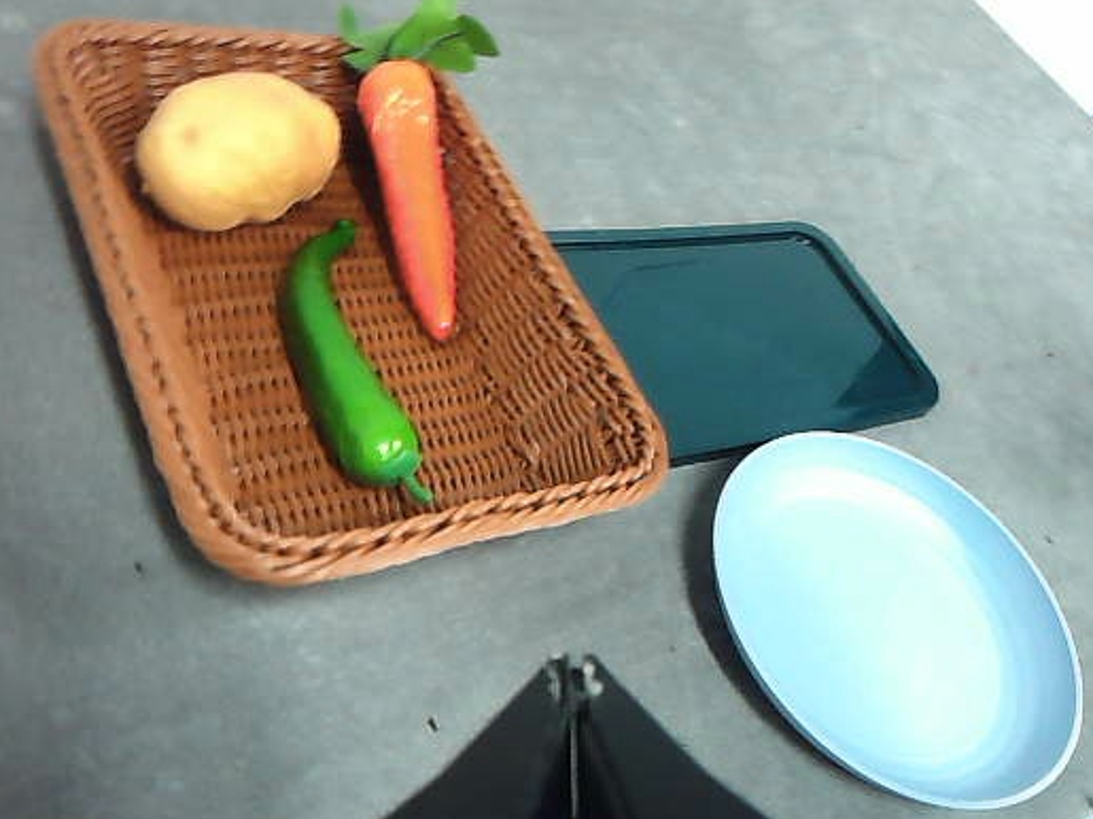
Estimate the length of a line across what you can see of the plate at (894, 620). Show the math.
True span ~ 19.5 cm
Edges: (739, 465), (1054, 780)
Span in pixels = sqrt((1054 - 739)**2 + (780 - 465)**2) = 445 px
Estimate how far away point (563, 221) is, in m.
0.56
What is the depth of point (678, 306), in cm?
55.2
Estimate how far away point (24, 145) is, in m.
0.45
